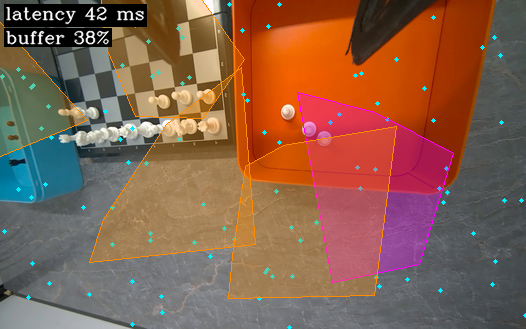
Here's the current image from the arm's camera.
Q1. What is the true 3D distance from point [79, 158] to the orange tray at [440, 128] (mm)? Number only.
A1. 501

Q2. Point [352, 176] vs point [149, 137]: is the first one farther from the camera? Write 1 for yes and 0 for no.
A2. 0

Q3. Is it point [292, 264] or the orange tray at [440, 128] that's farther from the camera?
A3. point [292, 264]

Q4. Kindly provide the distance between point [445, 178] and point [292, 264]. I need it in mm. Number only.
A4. 196

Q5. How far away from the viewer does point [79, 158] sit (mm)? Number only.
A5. 319

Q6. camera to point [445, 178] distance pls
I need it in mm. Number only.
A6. 147

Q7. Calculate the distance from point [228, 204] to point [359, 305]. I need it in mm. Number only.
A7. 217

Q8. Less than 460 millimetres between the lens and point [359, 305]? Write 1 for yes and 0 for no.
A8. 1

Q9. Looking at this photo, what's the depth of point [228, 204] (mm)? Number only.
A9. 264

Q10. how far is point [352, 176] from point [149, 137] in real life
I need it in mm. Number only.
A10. 258

